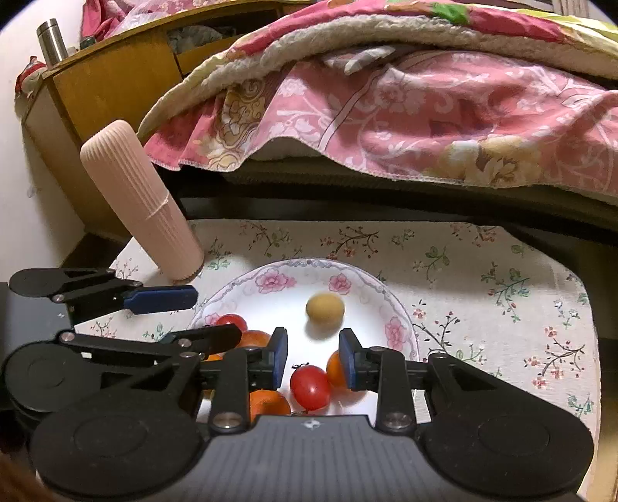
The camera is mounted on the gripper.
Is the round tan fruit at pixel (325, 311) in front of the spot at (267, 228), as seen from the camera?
Yes

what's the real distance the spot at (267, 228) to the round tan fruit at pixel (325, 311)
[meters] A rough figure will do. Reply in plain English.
The vector from the spot at (267, 228) to the round tan fruit at pixel (325, 311) has a length of 0.14 m.

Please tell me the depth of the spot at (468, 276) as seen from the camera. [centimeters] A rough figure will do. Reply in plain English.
The camera is separated from the spot at (468, 276) by 22 cm.

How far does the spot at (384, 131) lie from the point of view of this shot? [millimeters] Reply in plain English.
The depth of the spot at (384, 131) is 194 mm.

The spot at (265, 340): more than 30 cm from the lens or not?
No

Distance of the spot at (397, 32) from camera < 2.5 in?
No

